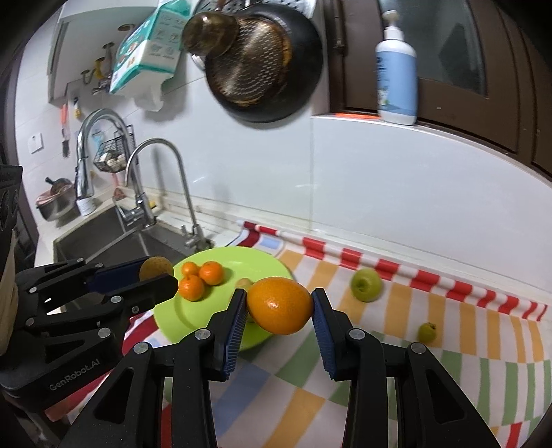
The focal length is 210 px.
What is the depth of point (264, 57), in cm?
21.9
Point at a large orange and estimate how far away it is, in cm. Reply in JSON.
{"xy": [279, 305], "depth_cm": 10.2}
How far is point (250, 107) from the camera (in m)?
0.286
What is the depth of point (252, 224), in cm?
43.0
